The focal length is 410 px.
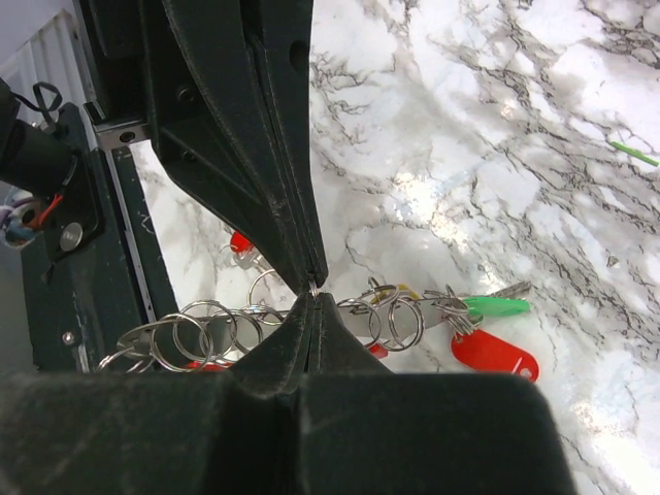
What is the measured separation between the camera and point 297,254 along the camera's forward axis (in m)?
0.14

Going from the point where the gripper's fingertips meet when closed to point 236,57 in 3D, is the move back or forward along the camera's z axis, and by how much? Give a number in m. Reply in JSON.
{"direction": "back", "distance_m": 0.037}

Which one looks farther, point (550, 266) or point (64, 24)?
point (64, 24)

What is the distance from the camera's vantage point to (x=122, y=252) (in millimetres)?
379

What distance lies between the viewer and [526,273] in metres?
0.24

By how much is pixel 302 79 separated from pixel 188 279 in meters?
0.25

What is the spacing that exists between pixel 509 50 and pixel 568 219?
5.32 inches

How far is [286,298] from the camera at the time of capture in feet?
0.97

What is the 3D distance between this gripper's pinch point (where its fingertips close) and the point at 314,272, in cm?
1.1

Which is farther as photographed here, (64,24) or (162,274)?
(64,24)

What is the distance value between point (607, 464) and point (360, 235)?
0.620ft

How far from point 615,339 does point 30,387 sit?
0.26 metres

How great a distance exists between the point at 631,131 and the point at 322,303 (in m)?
0.23

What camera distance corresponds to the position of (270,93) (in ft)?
0.41

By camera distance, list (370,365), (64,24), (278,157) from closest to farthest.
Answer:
(370,365) < (278,157) < (64,24)

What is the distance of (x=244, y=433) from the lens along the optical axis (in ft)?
0.14

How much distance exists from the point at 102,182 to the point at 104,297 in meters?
0.13

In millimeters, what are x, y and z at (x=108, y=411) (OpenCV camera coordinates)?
(-18, 13, 32)

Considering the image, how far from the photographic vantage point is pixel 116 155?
43.1 cm

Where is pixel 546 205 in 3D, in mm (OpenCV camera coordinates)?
(132, -27, 248)

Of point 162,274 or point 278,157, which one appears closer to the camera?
point 278,157

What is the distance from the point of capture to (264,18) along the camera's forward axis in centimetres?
11.6

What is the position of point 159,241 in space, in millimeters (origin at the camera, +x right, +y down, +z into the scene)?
(-156, -7, 362)

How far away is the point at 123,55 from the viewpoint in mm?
121

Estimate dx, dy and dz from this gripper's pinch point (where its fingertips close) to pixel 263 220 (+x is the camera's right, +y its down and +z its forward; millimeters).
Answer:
(-19, -30, 0)

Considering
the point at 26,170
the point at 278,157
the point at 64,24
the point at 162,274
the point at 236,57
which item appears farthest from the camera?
the point at 64,24

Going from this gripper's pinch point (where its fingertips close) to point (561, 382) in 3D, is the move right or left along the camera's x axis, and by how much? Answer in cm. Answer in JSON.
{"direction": "right", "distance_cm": 13.0}
